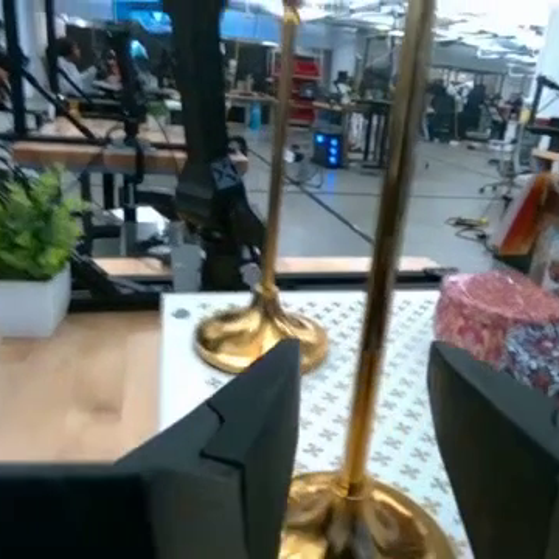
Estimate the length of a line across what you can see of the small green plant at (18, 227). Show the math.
Physical size ≈ 10.5 cm
Opposite edges: (11, 180), (27, 280)
Size in pixels = √((27 − 11)² + (280 − 180)²) = 101 px
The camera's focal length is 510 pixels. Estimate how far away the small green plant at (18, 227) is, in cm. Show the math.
Distance from the camera = focal length × physical size / size in pixels = 510 × 10.5 / 101 = 53.0 cm
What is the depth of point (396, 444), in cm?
18.8
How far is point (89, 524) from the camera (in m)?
0.035
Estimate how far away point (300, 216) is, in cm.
424.4
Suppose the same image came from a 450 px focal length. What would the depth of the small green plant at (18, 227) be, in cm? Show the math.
Distance from the camera = focal length × physical size / size in pixels = 450 × 10.5 / 101 = 46.8 cm
